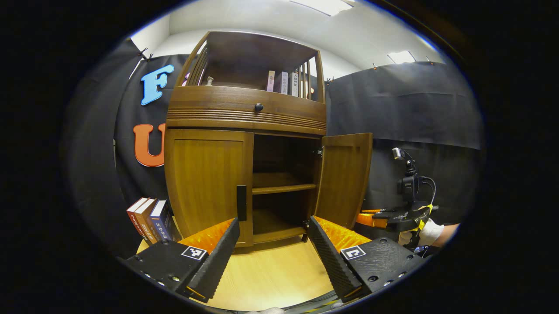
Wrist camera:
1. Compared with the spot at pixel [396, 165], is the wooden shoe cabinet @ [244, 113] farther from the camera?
Nope.
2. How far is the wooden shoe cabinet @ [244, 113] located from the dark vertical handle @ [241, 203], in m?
Approximately 0.297 m.
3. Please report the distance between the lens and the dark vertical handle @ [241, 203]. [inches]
Approximately 15.2 in.
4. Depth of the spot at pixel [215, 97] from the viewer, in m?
Approximately 0.334 m.
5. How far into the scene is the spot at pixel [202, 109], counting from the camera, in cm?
Approximately 32.5 cm.
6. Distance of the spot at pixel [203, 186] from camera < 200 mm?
Nope.
